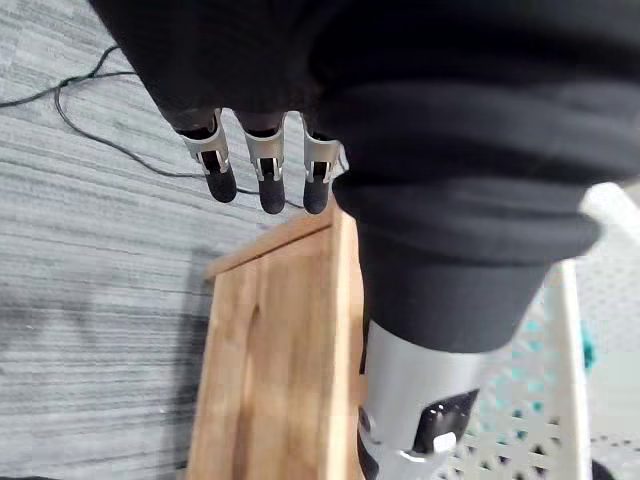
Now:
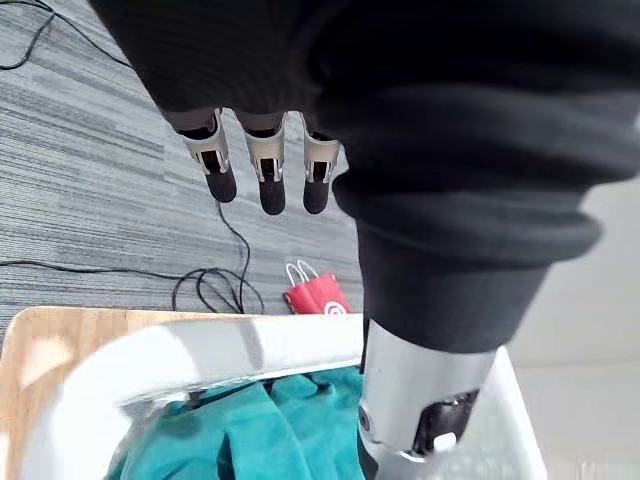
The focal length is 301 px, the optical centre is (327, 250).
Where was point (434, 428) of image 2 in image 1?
on the gripper
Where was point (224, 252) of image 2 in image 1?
hidden
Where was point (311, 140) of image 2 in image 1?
on the gripper
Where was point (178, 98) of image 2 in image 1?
on the gripper
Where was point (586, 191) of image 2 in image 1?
on the gripper
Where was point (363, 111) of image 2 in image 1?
on the gripper
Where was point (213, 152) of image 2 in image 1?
on the gripper
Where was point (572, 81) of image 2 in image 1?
on the gripper
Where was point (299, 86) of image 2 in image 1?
on the gripper
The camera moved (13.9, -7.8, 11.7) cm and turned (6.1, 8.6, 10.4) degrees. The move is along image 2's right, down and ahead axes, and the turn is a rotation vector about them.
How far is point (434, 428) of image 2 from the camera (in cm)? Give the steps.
Same point in image 1: it moves with the camera, so can't triangulate
Depth ≈ 7.0 cm
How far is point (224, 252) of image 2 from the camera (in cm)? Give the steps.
Same point in image 1: hidden, so can't triangulate
Depth ≈ 79.3 cm
